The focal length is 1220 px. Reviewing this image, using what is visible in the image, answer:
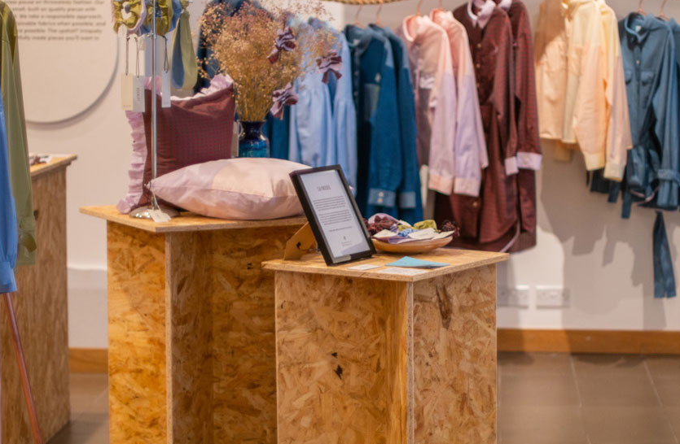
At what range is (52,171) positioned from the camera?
4.72 metres

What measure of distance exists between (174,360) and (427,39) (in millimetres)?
2518

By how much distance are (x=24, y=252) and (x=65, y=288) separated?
96 cm

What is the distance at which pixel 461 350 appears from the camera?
12.5ft

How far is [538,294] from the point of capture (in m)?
6.23

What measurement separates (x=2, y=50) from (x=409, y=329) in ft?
5.31

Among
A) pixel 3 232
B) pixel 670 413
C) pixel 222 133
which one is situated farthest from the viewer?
pixel 670 413

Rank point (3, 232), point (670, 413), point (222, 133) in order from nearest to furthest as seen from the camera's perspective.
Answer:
1. point (3, 232)
2. point (222, 133)
3. point (670, 413)

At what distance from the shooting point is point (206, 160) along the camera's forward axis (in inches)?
159

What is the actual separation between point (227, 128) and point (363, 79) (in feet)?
5.85

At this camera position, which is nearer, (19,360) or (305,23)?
(19,360)

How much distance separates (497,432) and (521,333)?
71.8 inches

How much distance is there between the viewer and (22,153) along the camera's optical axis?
13.0ft

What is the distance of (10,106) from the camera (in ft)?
12.9

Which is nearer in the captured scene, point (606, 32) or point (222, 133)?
point (222, 133)

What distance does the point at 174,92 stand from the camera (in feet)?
18.6

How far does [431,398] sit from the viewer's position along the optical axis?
3.76m

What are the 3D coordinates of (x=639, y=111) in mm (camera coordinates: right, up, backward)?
(1428, 526, -5792)

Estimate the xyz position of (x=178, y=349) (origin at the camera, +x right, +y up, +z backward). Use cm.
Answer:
(-51, -40, -388)

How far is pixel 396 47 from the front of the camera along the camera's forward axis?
576 cm

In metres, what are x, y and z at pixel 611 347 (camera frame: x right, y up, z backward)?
(1.38, -0.64, -6.18)

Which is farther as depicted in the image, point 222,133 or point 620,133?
point 620,133

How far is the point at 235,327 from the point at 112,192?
1977mm
